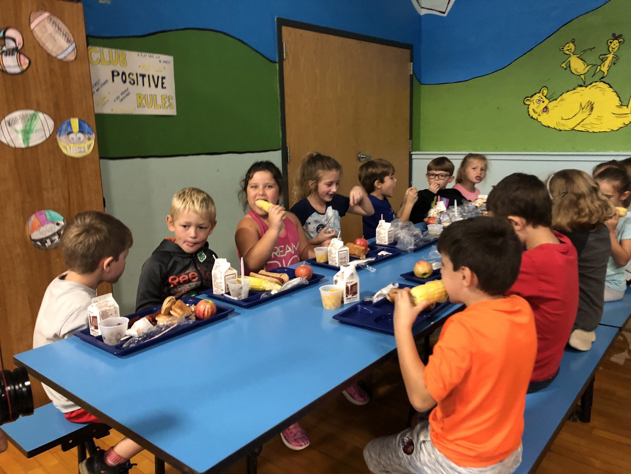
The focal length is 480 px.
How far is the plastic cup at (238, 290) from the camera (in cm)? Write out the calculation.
Edges: (227, 284), (250, 284)
Physical size ≈ 9.0 cm
Size in pixels = 250 - 227 = 23 px
Distance = focal length × physical size / size in pixels = 480 × 9.0 / 23 = 187.8 cm
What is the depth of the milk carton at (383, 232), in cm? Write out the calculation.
Edges: (383, 219), (383, 245)
Physical size ≈ 15.0 cm
Size in pixels = 245 - 219 = 26 px
Distance = focal length × physical size / size in pixels = 480 × 15.0 / 26 = 276.9 cm
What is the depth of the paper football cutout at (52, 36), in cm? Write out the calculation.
Edges: (33, 11), (73, 60)
Physical size ≈ 32.9 cm
Size in pixels = √((73 - 33)² + (60 - 11)²) = 63 px
Distance = focal length × physical size / size in pixels = 480 × 32.9 / 63 = 250.7 cm
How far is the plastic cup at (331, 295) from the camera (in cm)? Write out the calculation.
Edges: (331, 284), (331, 310)
Physical size ≈ 9.5 cm
Size in pixels = 310 - 284 = 26 px
Distance = focal length × physical size / size in pixels = 480 × 9.5 / 26 = 175.4 cm
